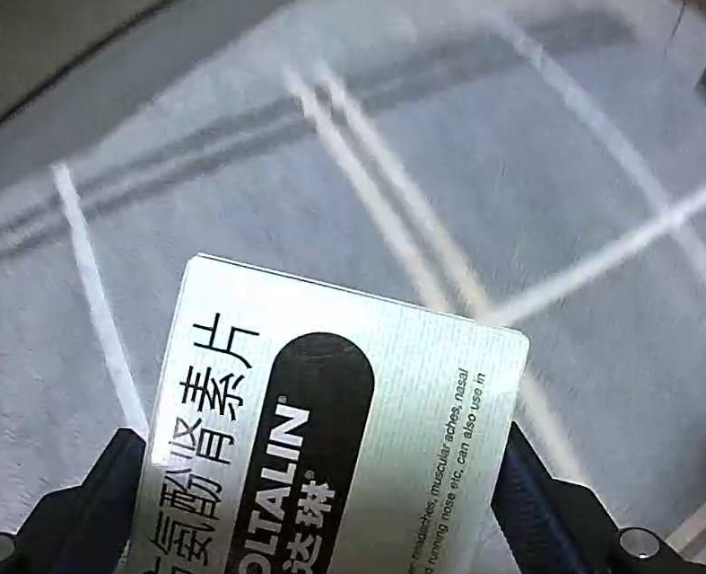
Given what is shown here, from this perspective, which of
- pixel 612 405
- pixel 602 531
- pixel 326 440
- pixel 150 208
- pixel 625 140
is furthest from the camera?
pixel 625 140

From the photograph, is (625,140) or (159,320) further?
(625,140)

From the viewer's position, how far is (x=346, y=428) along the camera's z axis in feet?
0.34

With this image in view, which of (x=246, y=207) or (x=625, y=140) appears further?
(x=625, y=140)

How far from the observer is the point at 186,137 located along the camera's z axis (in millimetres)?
234

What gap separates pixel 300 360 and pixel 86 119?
0.51 m

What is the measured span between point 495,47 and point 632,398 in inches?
7.68

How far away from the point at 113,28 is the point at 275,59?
0.20 metres

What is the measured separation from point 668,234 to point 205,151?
21.5 centimetres

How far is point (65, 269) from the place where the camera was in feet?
0.66

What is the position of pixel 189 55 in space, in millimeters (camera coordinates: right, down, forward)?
(-182, -265, 570)

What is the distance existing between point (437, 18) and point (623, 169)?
1.679 ft

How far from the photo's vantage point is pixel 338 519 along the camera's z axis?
0.10 m

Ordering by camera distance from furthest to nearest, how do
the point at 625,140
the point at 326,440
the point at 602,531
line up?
the point at 625,140 > the point at 326,440 > the point at 602,531

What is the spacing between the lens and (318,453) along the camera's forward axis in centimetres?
10.2

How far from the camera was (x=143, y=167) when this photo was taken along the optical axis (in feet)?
0.74

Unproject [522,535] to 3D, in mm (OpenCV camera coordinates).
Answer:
(33, 47, 94)

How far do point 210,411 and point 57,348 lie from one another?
119mm

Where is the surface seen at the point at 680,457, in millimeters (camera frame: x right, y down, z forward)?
(130, 66, 183)

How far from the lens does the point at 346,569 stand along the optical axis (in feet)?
0.33

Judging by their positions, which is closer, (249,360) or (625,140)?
(249,360)

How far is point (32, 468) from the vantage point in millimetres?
164

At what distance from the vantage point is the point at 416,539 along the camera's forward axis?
0.10 metres
